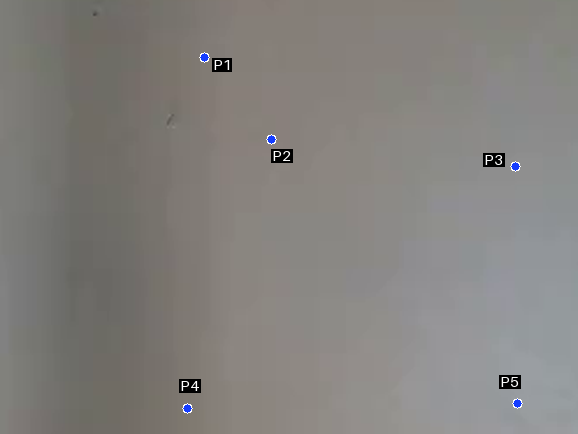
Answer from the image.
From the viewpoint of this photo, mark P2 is 556 mm away.
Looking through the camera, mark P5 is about 584 mm away.
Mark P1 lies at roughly 548 mm from the camera.
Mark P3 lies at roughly 569 mm from the camera.
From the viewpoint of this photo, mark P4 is 564 mm away.
